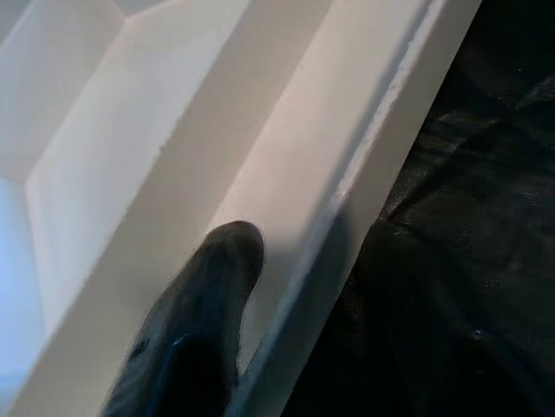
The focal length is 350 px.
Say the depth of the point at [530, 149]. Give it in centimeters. 9.2
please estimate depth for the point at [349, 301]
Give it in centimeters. 10.3
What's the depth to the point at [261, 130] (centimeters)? 14.0
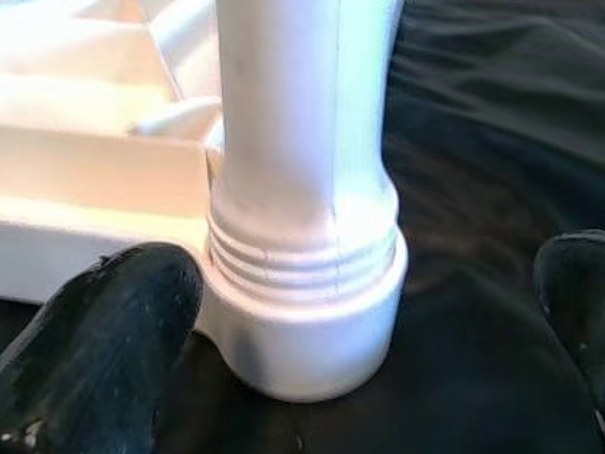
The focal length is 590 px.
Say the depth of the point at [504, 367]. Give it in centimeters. 15.8
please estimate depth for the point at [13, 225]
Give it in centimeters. 15.5
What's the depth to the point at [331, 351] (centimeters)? 14.0
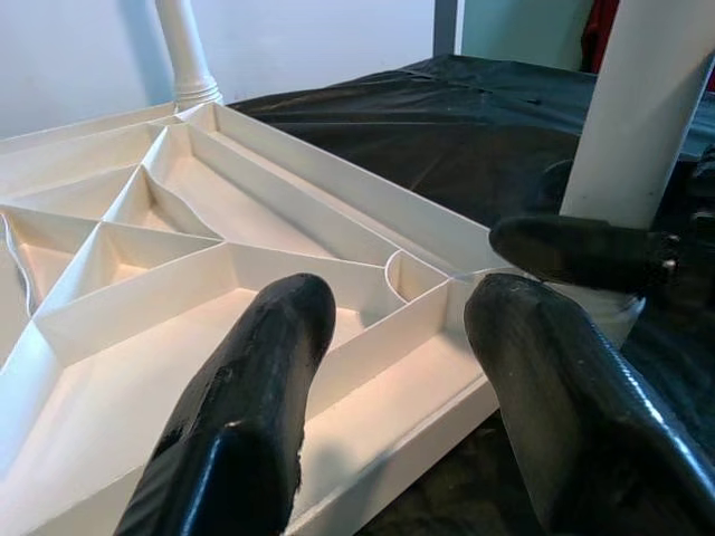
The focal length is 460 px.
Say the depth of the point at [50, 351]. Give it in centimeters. 21.8
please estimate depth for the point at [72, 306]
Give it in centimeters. 21.8
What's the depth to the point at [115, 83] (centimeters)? 58.1
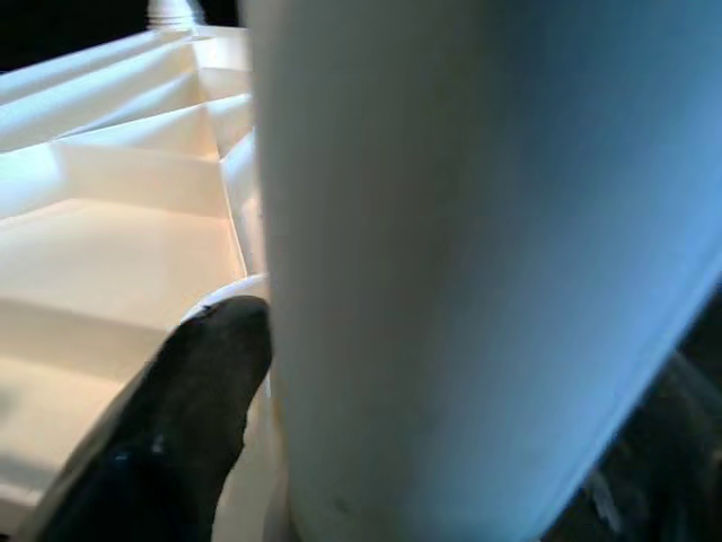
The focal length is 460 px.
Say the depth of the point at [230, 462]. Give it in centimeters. 7.1
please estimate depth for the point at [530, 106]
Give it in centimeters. 3.9
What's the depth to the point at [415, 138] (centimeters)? 4.0
